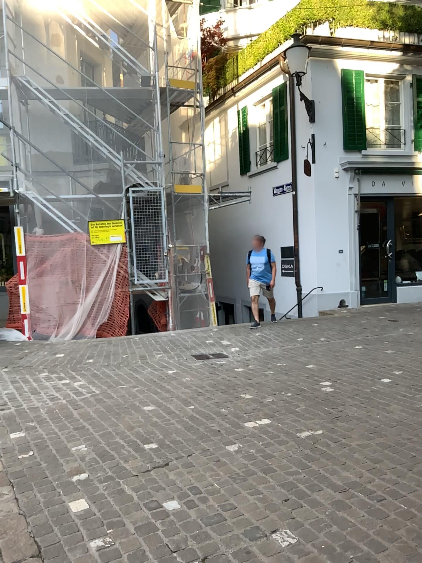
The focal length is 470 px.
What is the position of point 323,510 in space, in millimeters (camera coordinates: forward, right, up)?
(2355, 568, -1180)

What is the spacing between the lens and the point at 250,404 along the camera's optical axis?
4.11 metres

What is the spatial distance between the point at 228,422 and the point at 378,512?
5.04 feet

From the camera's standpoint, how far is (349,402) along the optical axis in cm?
407

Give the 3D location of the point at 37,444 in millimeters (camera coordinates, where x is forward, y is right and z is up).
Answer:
(3404, -1255, -1226)

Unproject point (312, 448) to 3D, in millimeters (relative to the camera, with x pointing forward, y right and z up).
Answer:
(3109, 677, -1149)

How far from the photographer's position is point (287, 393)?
441 centimetres

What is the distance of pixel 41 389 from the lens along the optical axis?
4.89 meters

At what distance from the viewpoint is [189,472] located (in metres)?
2.84

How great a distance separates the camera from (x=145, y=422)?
3.76m

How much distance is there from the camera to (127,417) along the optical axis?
12.8 feet

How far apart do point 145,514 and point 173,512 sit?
146mm

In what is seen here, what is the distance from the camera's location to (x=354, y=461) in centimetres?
288

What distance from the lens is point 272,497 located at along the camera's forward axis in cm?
251
